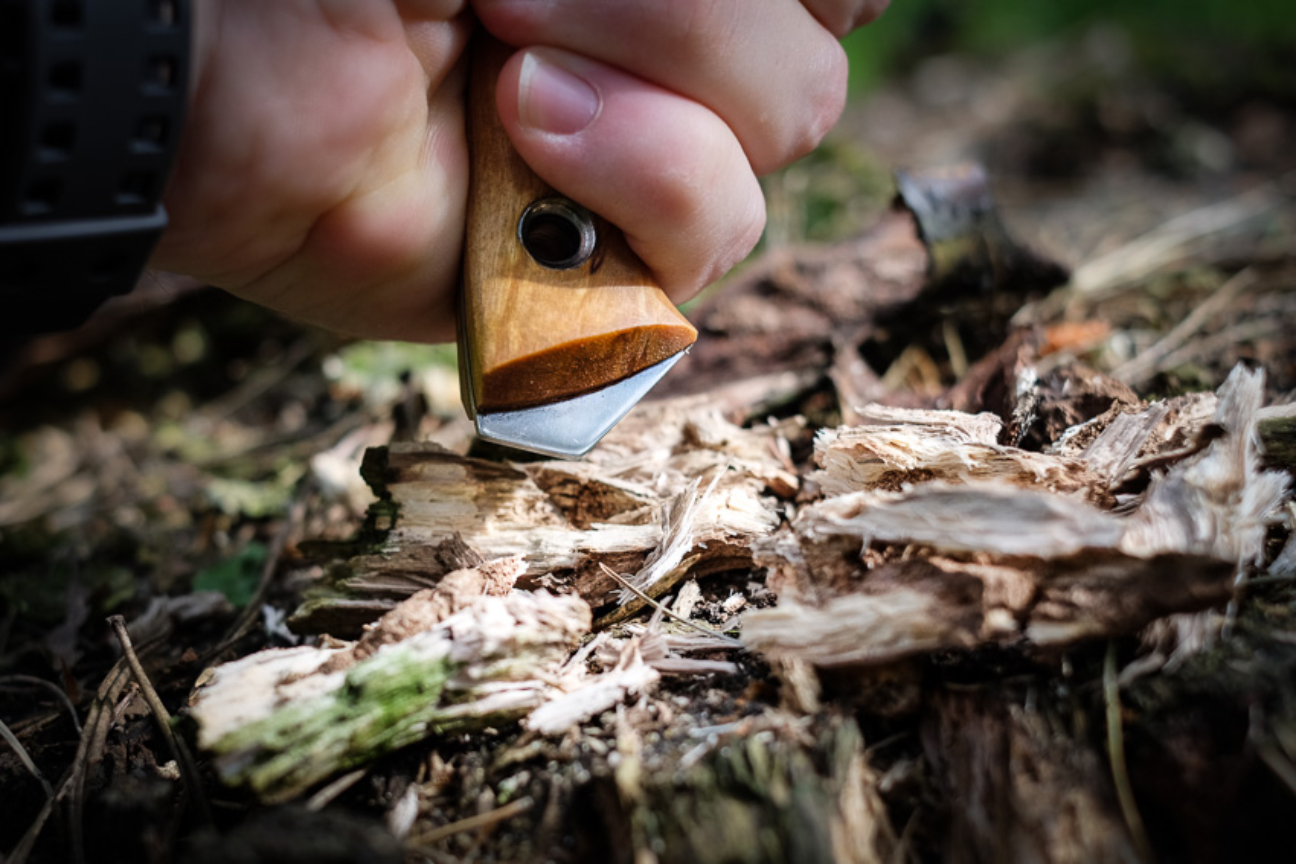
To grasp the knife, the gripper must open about 3.3 cm.
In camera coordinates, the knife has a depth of 16.1 cm.
